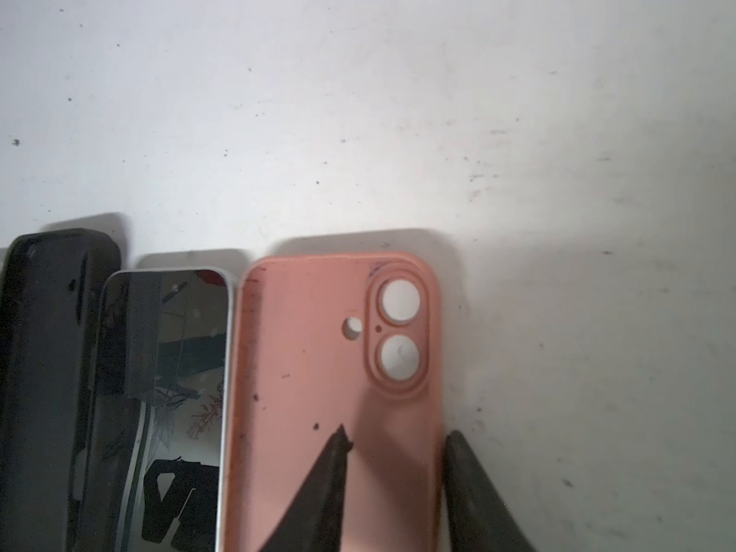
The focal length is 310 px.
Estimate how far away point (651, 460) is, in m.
0.083
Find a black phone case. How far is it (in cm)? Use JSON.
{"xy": [59, 265], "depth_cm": 14.4}
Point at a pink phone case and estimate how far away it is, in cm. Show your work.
Position in the image: (310, 382)
Edge pixels: (227, 402), (440, 402)
Size in the image = 440 - 227 = 213 px
Actual size ≈ 7.5 cm
Depth = focal length · actual size / size in the image = 310 · 7.5 / 213 = 10.9 cm
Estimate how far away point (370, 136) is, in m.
0.115
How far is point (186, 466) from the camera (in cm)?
11.5
